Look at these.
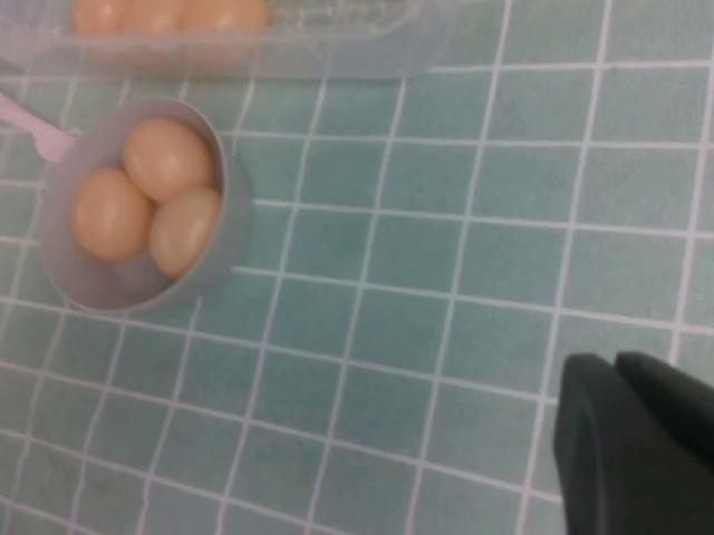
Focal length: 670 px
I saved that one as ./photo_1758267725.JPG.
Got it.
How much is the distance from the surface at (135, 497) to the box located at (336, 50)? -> Roughly 257 millimeters
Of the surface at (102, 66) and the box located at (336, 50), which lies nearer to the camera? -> The box located at (336, 50)
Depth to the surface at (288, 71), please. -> Roughly 373 millimeters
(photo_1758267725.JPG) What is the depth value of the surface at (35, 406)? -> Roughly 402 millimeters
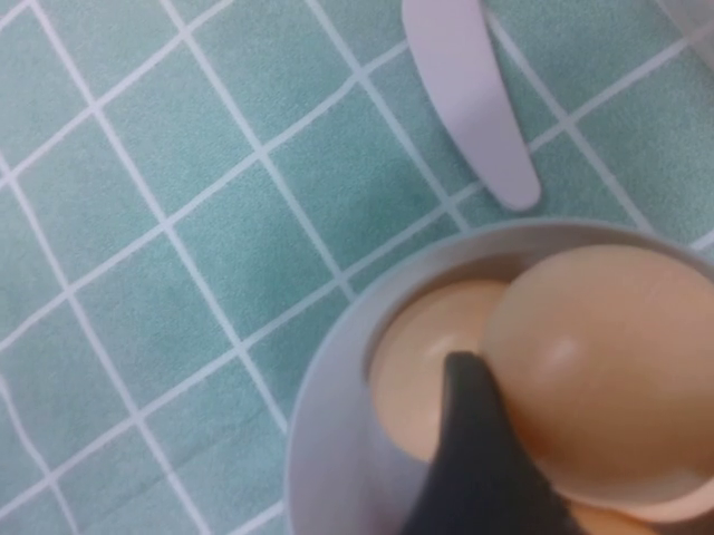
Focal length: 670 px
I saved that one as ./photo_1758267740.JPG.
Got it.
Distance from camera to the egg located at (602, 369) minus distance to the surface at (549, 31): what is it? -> Roughly -85 millimeters
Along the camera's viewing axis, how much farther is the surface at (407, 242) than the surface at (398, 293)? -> Roughly 34 millimeters
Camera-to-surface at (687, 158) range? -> Roughly 179 millimeters
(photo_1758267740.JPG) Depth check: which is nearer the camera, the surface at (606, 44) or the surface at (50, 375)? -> The surface at (606, 44)
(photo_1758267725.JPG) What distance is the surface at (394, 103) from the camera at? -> Roughly 360 millimeters
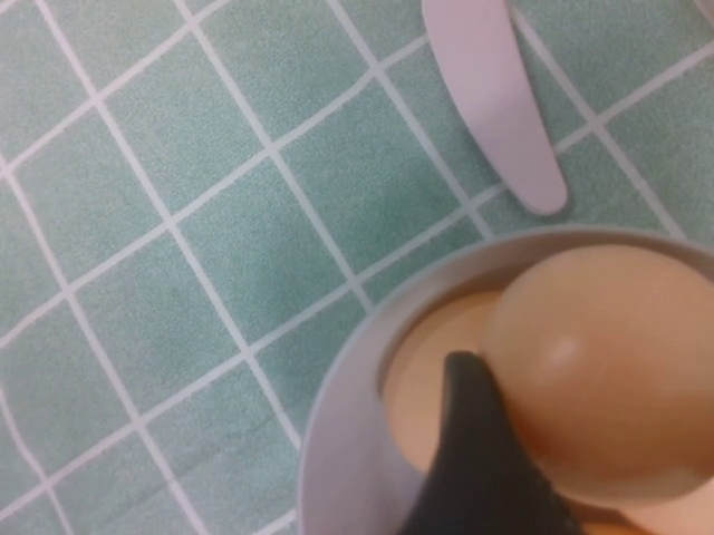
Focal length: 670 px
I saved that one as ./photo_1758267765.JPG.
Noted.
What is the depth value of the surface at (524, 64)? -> Roughly 181 millimeters
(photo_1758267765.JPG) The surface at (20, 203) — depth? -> Roughly 218 millimeters
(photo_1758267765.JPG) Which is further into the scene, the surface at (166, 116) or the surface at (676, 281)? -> The surface at (166, 116)
